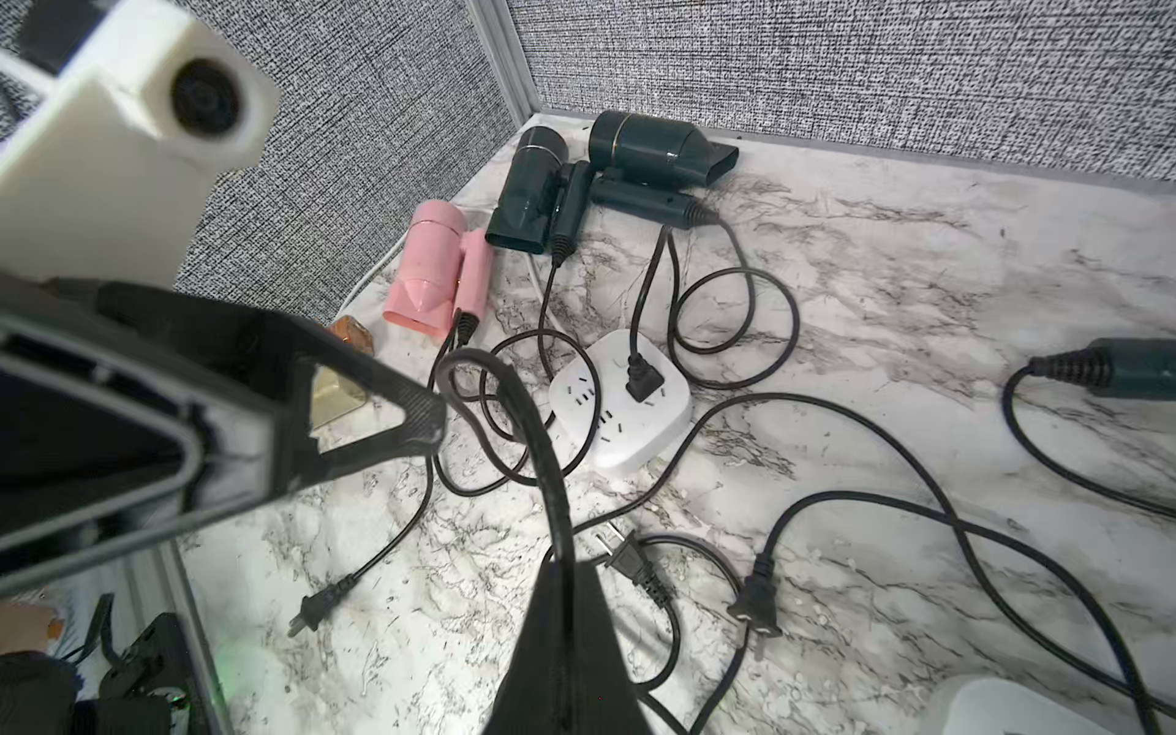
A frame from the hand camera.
Can u tell how long the pink blow dryer is
In inches, please. Roughly is fine. Return JSON. Answer: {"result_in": 6}
Teleop here, how wide is the pink blow dryer so I can set the jaws in inches? Roughly is fine. Return JSON. Answer: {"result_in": 4}
Is the plug at (324, 601) or the pink blow dryer the nearer one? Return JSON. Answer: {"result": "plug"}
how far is the white power strip at (639, 427) from the plug at (324, 601) in real life
In inches, please. Roughly is fine. Return JSON. Answer: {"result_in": 12}
